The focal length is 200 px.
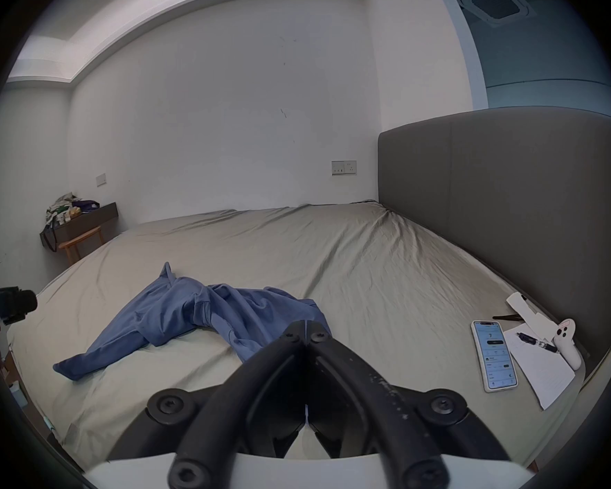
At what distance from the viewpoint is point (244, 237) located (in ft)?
2.798

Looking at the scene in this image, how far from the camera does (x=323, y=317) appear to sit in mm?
369

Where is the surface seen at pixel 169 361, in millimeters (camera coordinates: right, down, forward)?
(-257, 222, 270)

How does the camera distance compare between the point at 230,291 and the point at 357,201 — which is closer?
the point at 230,291

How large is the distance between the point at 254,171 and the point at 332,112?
673 millimetres

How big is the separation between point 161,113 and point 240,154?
783 millimetres

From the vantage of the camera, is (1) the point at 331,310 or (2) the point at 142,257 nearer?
(1) the point at 331,310

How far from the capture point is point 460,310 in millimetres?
334

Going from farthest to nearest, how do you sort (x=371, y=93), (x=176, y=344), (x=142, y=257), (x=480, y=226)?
1. (x=371, y=93)
2. (x=142, y=257)
3. (x=480, y=226)
4. (x=176, y=344)

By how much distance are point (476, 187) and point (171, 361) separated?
912 millimetres

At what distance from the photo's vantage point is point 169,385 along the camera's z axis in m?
0.223

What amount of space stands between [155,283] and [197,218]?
826 mm

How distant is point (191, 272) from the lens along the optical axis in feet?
1.902

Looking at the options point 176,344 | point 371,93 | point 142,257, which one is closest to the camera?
point 176,344

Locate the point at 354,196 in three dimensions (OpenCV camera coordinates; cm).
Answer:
(35.1, -34.4, 135.6)

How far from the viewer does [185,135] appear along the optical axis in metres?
1.105

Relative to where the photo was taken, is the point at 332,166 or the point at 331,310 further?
the point at 332,166

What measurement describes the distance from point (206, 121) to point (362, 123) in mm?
1090

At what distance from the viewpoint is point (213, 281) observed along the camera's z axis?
1.729ft

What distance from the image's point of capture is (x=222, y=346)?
1.044 ft

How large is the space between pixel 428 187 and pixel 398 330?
2.215ft

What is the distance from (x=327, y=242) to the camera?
74.4cm

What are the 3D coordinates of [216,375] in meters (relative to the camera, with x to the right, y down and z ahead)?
(-0.148, 0.218, 0.260)
